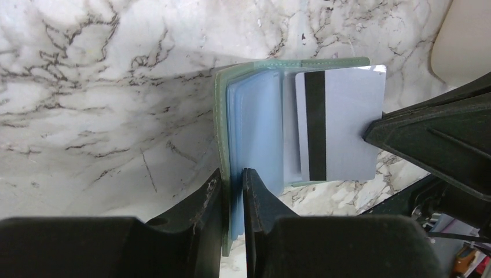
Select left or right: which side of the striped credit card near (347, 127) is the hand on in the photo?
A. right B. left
B.
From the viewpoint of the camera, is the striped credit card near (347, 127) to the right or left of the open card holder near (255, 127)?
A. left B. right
B.
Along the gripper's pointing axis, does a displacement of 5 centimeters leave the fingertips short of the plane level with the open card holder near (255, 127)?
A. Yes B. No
B.
